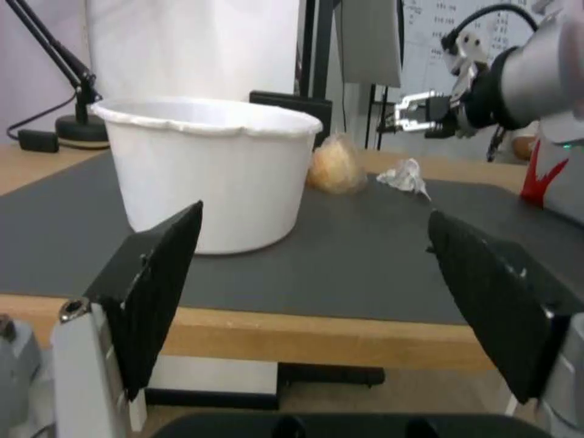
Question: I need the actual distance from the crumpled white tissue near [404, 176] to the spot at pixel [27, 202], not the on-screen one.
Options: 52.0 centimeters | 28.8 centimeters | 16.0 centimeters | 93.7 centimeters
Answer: 52.0 centimeters

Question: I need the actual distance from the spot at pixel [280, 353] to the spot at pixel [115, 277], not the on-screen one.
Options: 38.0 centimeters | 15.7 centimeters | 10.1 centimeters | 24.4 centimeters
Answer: 15.7 centimeters

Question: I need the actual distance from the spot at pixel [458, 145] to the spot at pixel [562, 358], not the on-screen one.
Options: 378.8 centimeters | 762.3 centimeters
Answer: 378.8 centimeters

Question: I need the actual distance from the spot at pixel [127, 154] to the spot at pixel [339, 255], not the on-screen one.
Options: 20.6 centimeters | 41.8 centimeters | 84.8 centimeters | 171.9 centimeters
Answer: 20.6 centimeters

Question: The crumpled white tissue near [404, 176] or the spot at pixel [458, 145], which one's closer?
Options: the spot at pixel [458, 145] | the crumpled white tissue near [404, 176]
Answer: the crumpled white tissue near [404, 176]

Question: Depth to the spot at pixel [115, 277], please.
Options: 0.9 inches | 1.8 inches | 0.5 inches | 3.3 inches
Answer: 3.3 inches

